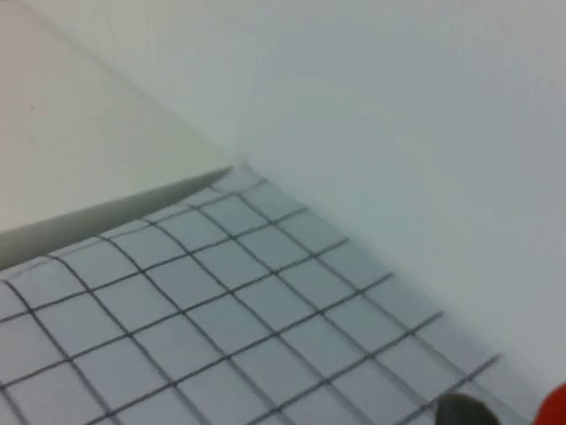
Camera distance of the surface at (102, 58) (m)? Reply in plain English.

The camera is separated from the surface at (102, 58) by 0.789m.

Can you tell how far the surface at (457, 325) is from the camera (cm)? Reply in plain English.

From where the picture was taken, the surface at (457, 325) is about 51.8cm away.

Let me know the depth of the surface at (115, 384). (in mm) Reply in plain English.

The surface at (115, 384) is at a depth of 433mm.

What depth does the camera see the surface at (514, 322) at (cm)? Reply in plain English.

From the lens, the surface at (514, 322) is about 47.8cm away.

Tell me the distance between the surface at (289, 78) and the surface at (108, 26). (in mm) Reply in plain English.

The real-world distance between the surface at (289, 78) and the surface at (108, 26) is approximately 275mm.

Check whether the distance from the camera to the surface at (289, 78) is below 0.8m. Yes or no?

yes

